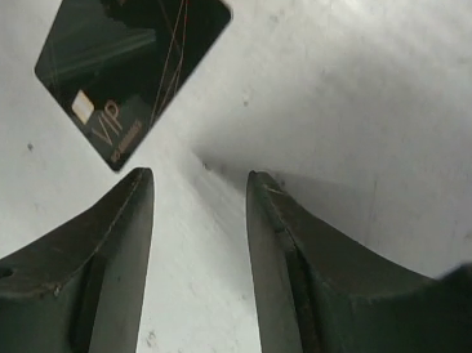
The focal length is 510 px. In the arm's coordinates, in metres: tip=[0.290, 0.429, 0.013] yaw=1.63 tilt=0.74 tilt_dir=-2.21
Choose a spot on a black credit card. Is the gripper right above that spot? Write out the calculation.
Black credit card: at (139, 19)
Where the gripper would land: (220, 165)
Offset right in the image ≈ -0.030 m
Offset up in the image ≈ 0.041 m
Image right, in the arm's axes = (cos(yaw), sin(yaw)) = (cos(1.63), sin(1.63)) = (-0.059, 0.998)
Image up, in the arm's axes = (-sin(yaw), cos(yaw)) = (-0.998, -0.059)
Move = offset right · image right + offset up · image up = -0.030 · (-0.059, 0.998) + 0.041 · (-0.998, -0.059) = (-0.039, -0.032) m
Target = tip + move = (0.290, 0.429) + (-0.039, -0.032) = (0.251, 0.397) m
Length of the move = √((-0.039)² + (-0.032)²) = 0.050 m
Lined up (within 0.02 m)? 0.050 ≥ 0.02, so no
